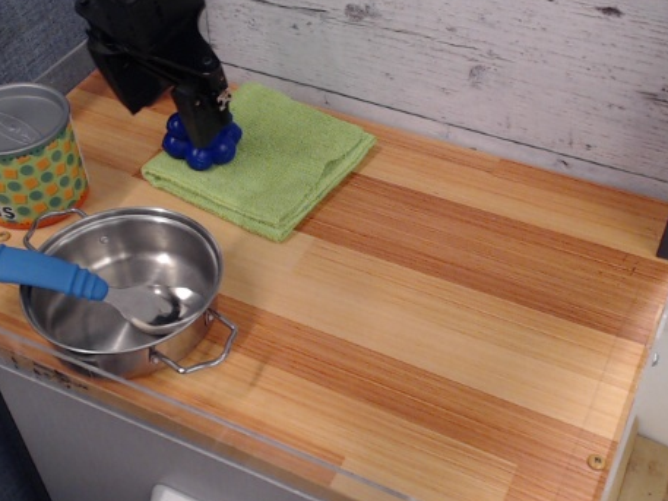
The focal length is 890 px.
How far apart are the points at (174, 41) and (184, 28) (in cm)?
1.0
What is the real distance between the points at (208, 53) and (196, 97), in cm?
2.4
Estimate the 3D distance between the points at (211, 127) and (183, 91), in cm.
4.5
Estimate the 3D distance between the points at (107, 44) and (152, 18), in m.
0.056
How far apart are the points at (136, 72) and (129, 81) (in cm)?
0.7
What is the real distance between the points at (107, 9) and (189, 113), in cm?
6.6
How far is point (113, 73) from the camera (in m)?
0.502
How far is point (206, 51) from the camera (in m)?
0.455
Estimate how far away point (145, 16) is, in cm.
44.4
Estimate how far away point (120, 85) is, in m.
0.511
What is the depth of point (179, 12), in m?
0.462
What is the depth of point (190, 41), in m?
0.460
